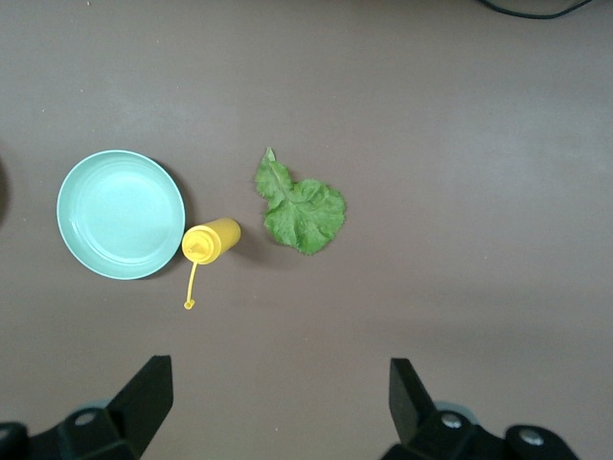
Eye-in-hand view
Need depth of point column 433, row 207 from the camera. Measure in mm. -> The depth is 572 millimeters.
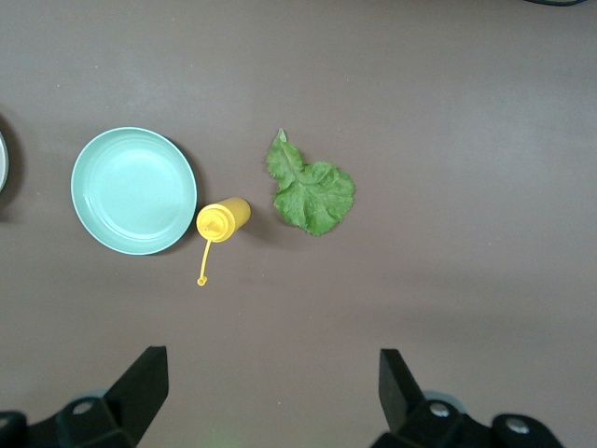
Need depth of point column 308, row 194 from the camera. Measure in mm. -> The depth is 561 millimeters.
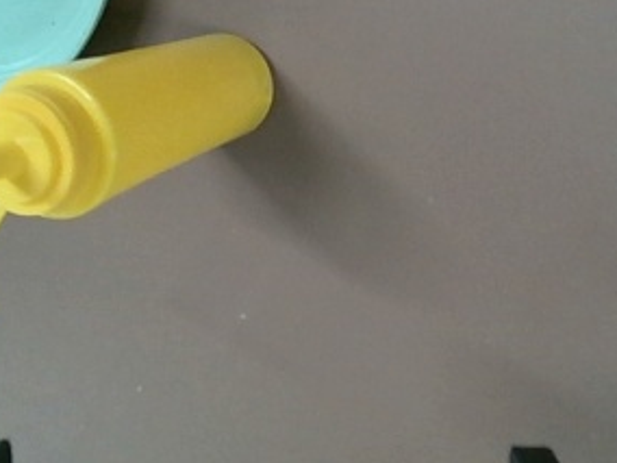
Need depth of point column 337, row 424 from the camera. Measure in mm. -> The depth is 416 millimeters.
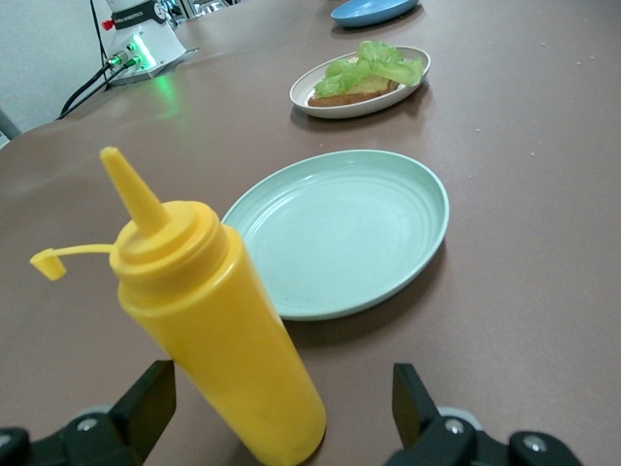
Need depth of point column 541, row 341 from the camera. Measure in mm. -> The depth is 215 millimeters.
